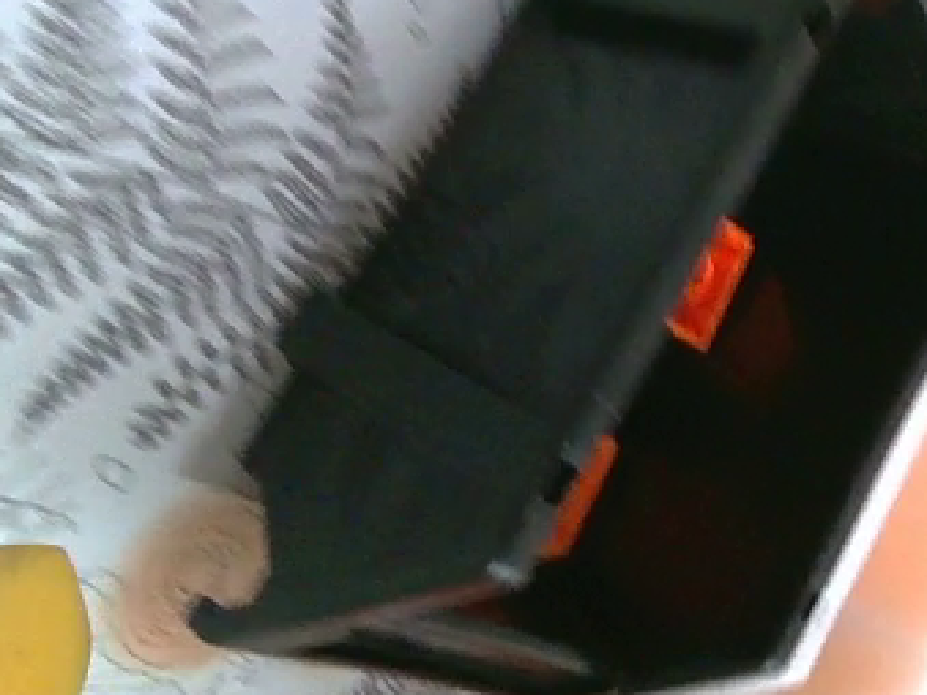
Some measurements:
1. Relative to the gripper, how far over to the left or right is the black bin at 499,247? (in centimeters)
left 2.0
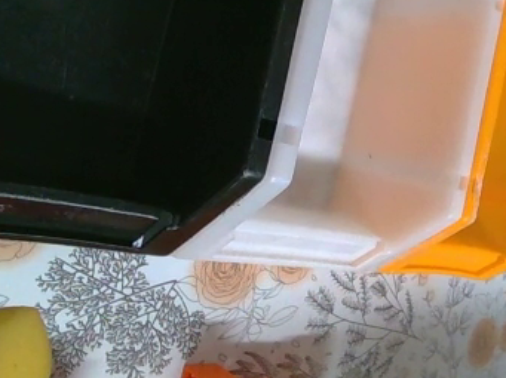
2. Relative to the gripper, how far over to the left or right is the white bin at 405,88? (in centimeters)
right 5.0
